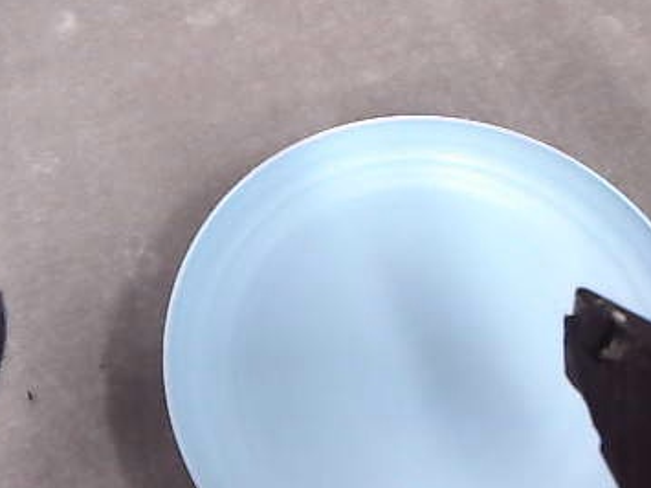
would 10 inches of forward travel leave the gripper short of the plate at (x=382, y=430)
Reply YES or NO.
NO
Compute the x-y correction (end-effector frame, no approach) needed to point the gripper at the plate. Reply in plain English.
The offset is 1.4 inches to the right and 5.4 inches down.
